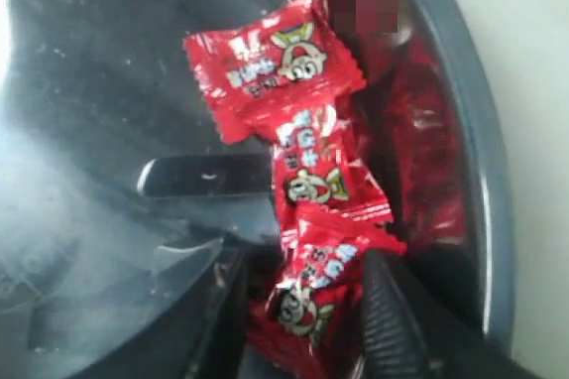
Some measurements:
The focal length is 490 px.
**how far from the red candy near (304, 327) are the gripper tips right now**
About 12 mm.

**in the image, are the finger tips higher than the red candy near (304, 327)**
Yes.

